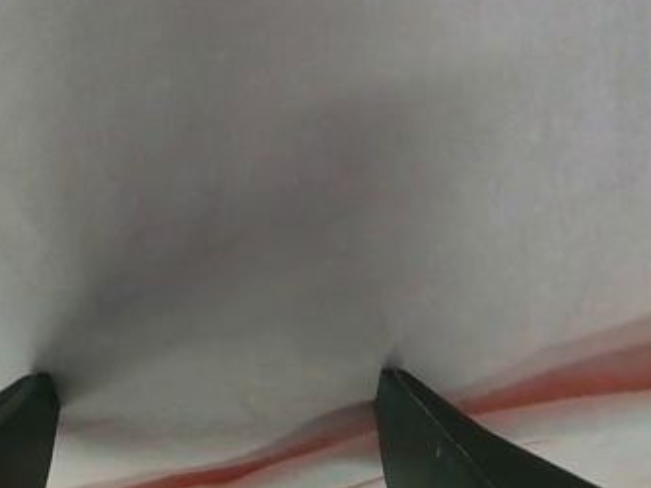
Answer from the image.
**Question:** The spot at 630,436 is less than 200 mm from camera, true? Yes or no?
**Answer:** Yes

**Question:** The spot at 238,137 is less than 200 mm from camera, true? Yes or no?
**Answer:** Yes

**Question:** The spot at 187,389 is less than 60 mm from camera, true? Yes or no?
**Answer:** No

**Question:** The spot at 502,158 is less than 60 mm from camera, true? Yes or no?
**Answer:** No

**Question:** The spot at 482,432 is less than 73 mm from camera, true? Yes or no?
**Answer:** No

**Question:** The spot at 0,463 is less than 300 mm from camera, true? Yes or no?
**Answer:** Yes

